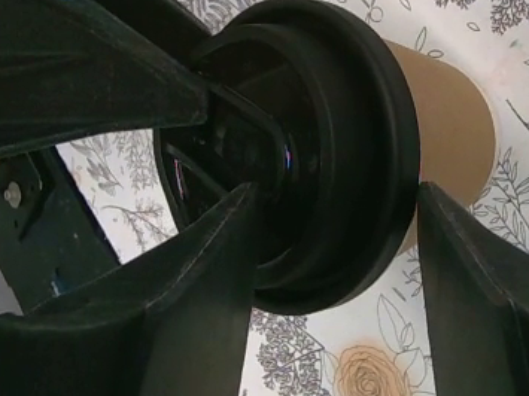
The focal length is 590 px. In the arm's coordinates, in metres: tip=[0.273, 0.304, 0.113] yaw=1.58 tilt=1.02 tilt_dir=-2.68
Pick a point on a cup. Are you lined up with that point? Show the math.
Cup: at (455, 118)
Spot straight below the gripper: (339, 196)
Gap right in the image ≈ 0.006 m
Gap up in the image ≈ 0.021 m
Image right, in the arm's axes = (cos(yaw), sin(yaw)) = (cos(1.58), sin(1.58)) = (-0.009, 1.000)
Image up, in the arm's axes = (-sin(yaw), cos(yaw)) = (-1.000, -0.009)
Move = gap right · image right + gap up · image up = 0.006 · (-0.009, 1.000) + 0.021 · (-1.000, -0.009) = (-0.021, 0.006) m
New position = tip + move = (0.273, 0.304) + (-0.021, 0.006) = (0.252, 0.310) m
Length of the move = √((-0.021)² + 0.006²) = 0.022 m
Lined up (within 0.02 m)? 0.022 ≥ 0.02, so no
